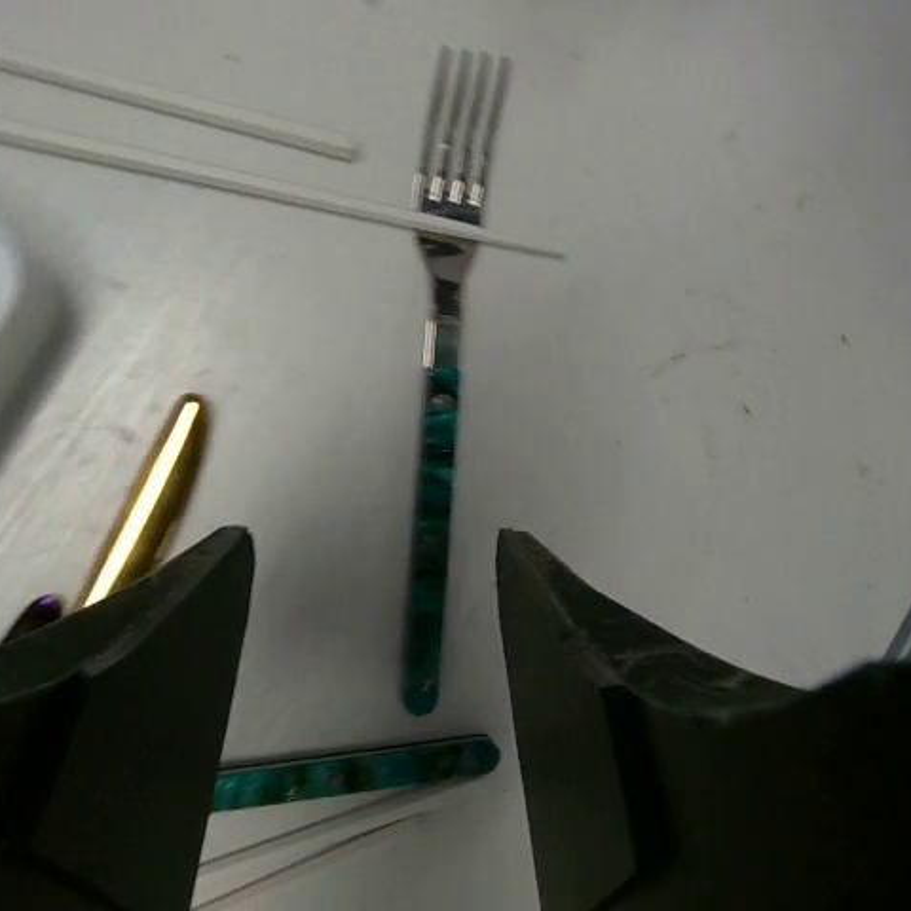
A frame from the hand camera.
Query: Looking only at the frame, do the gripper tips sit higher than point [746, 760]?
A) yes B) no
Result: A)
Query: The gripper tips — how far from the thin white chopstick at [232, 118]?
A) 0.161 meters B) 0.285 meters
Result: A)
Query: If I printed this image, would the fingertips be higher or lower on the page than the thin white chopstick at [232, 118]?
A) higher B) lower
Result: B)
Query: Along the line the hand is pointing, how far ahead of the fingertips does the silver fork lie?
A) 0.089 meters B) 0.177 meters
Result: B)
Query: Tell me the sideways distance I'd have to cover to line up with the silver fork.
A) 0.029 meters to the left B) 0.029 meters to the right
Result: B)
